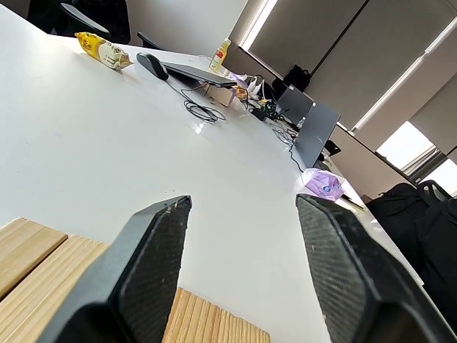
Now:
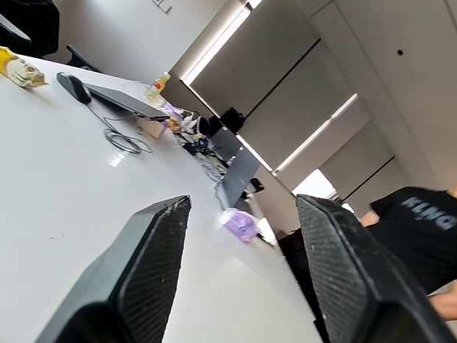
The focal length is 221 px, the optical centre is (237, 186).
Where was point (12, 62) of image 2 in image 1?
[101, 46]
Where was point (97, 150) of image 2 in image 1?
[181, 119]
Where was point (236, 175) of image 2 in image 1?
[312, 134]
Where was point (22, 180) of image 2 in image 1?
[132, 146]
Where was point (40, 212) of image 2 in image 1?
[150, 172]
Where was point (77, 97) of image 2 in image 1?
[156, 74]
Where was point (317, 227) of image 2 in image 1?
on the gripper
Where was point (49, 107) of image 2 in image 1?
[137, 85]
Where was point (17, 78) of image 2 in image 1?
[108, 60]
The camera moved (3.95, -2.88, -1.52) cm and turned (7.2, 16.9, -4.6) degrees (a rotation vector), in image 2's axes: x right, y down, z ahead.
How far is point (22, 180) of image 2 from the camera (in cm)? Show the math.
Same point in image 1: (132, 146)
Lens distortion: small
With the camera's turn undone = (132, 146) rotated by (-7.2, -16.9, 4.6) degrees = (43, 156)
Disparity in y = 156 - 180 = -24 px
Pixels from centre = 156 - 186 = -30 px
Depth = (focal length * move down - pixels from centre * move ahead) / disparity = (221 * (-2.88) - (-30) * (-1.52)) / (-24) = (-636.48 - 45.6) / (-24) = -682.08 / (-24) = 28.4 cm
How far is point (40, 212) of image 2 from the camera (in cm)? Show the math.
Same point in image 1: (150, 172)
Lens distortion: small
With the camera's turn undone = (150, 172) rotated by (-7.2, -16.9, 4.6) degrees = (63, 189)
Disparity in x = 63 - 40 = 23 px
Pixels from centre = 63 - 237 = -174 px
Depth = (focal length * move right - pixels from centre * move ahead) / disparity = (221 * 3.95 - (-174) * (-1.52)) / 23 = (872.95 - 264.48) / 23 = 608.47 / 23 = 26.5 cm
